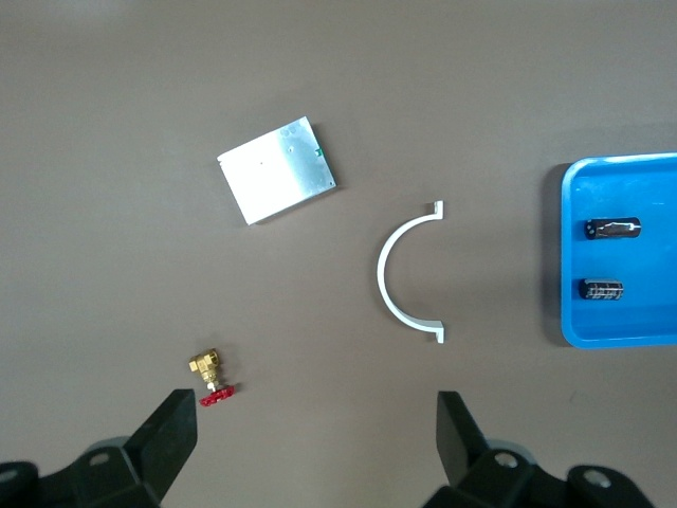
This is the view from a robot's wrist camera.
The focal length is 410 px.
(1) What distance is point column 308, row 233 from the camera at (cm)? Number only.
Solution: 58.9
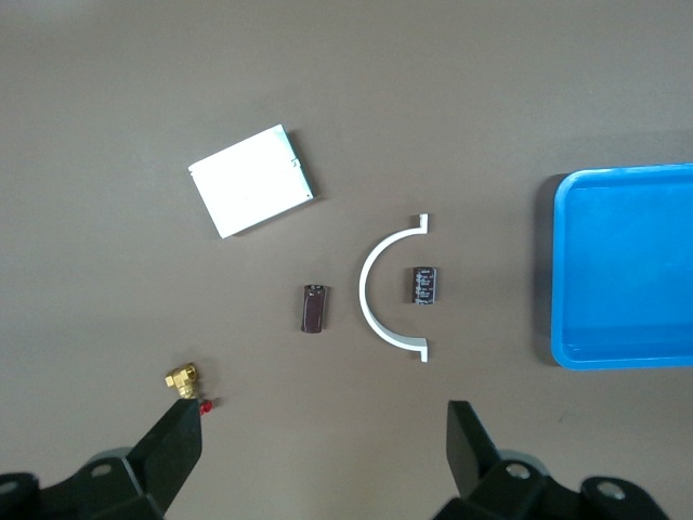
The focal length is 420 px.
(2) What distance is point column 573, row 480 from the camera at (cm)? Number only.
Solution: 61.7
